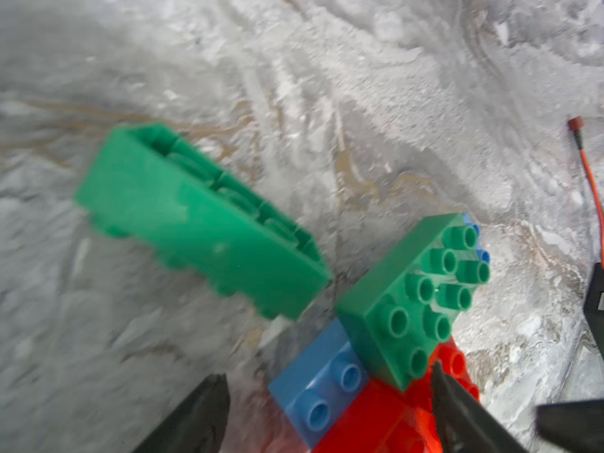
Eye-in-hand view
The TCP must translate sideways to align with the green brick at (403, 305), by 2.8 centimetres right.
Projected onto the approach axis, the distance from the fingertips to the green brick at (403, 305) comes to 2.1 centimetres.
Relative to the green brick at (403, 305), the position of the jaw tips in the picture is lower.
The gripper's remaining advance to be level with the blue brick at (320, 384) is 0.5 centimetres.
